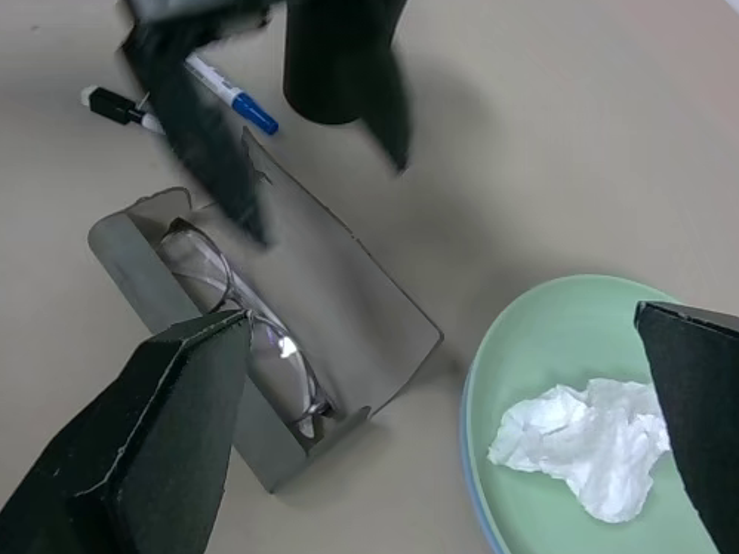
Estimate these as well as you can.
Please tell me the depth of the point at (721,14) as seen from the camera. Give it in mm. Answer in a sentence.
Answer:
The point at (721,14) lies at roughly 579mm from the camera.
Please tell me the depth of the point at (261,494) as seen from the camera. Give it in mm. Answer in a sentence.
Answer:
The point at (261,494) lies at roughly 245mm from the camera.
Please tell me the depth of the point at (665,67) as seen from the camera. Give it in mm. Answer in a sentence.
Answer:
The point at (665,67) lies at roughly 508mm from the camera.
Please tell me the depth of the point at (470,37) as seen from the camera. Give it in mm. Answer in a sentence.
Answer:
The point at (470,37) lies at roughly 455mm from the camera.
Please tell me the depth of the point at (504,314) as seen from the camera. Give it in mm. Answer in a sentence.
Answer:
The point at (504,314) lies at roughly 290mm from the camera.
